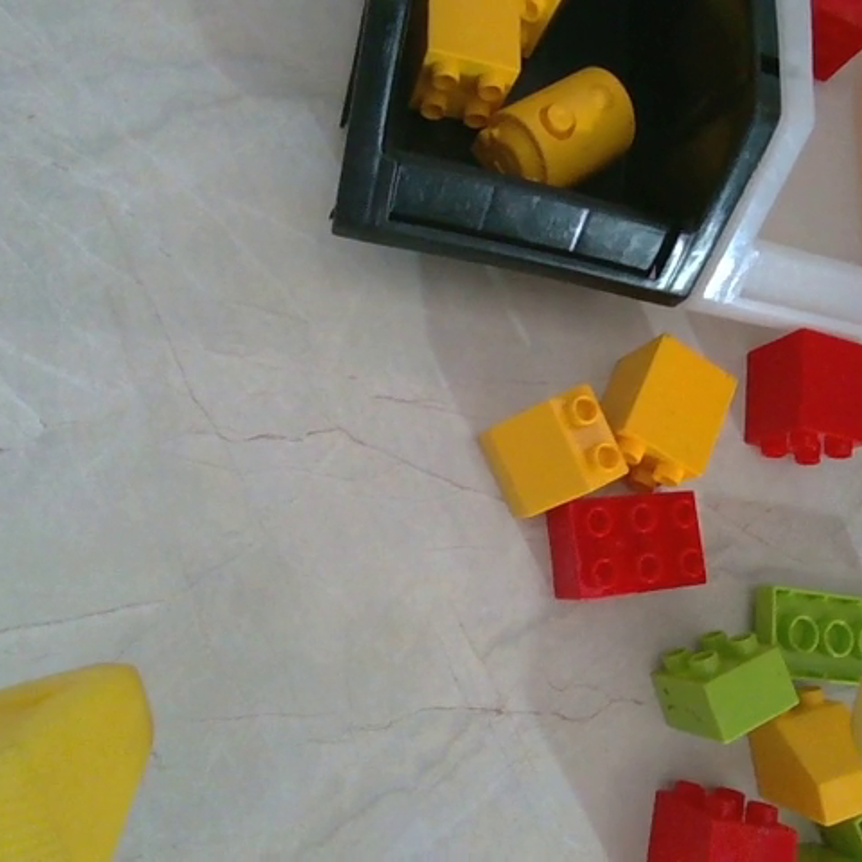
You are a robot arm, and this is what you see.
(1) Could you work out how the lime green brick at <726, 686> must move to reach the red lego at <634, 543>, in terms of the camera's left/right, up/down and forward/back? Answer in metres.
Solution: left by 0.026 m / up by 0.043 m / forward by 0.012 m
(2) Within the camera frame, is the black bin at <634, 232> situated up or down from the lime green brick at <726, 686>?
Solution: up
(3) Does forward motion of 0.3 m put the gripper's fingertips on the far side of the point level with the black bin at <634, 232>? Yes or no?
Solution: yes
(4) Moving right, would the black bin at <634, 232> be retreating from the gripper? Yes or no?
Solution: yes
